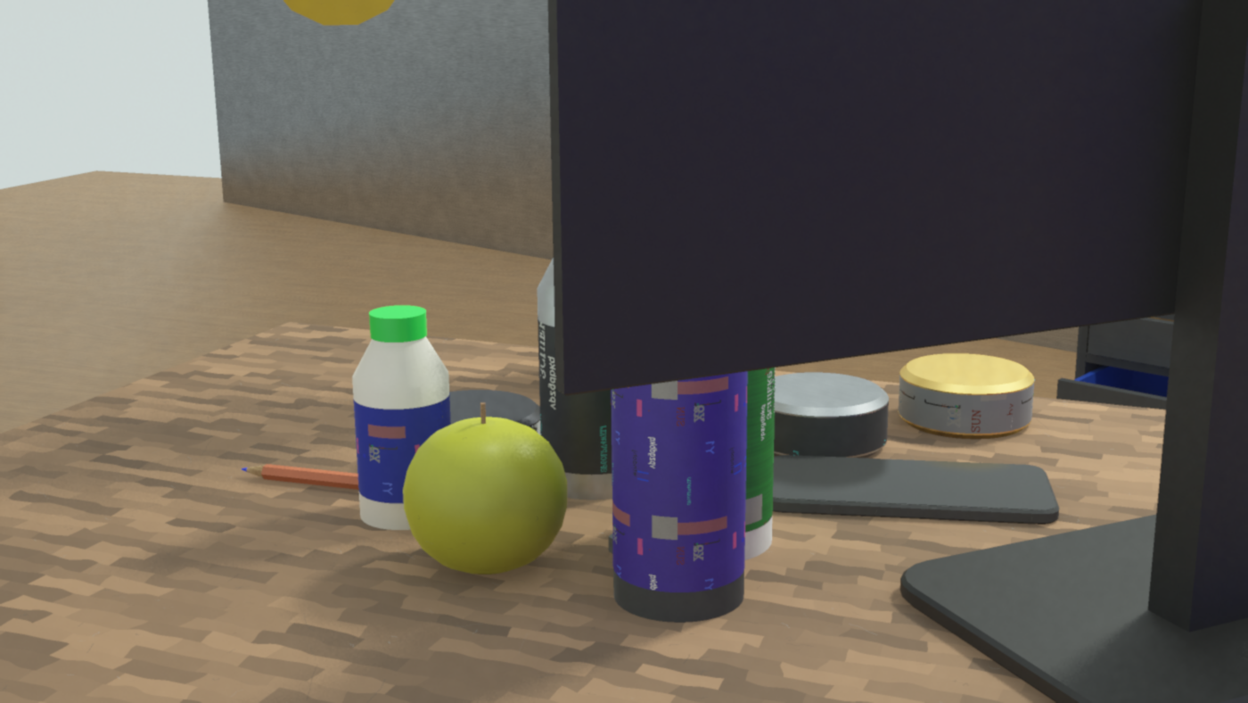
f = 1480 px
The distance from the camera to the pencil at pixel (306, 475) comes out to 85.7 cm.
The distance from the camera to the point at (902, 88) comes out to 55.0 cm.
The distance from the camera to the bottle at pixel (395, 409) comes out to 77.4 cm.
The distance from the camera to the point at (1187, 387) comes out to 62.8 cm.
The distance from the camera to the can at pixel (829, 416) comes out to 87.7 cm.
The distance from the camera to the point at (582, 303) comes out to 51.7 cm.
